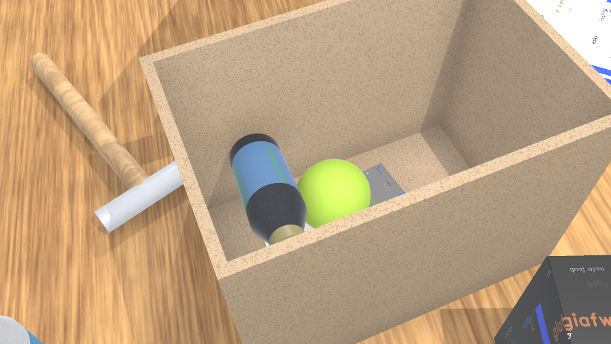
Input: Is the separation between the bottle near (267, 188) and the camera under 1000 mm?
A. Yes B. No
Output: A
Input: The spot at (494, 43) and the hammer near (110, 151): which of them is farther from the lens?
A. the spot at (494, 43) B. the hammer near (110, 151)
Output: B
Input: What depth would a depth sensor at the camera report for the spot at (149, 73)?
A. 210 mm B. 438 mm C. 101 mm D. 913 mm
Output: B
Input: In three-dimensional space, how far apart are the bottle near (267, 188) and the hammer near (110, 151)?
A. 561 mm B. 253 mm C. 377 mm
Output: B
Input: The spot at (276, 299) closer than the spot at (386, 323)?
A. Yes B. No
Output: A
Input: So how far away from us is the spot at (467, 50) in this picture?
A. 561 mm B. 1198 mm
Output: A
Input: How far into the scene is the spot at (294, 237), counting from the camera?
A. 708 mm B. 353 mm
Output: B
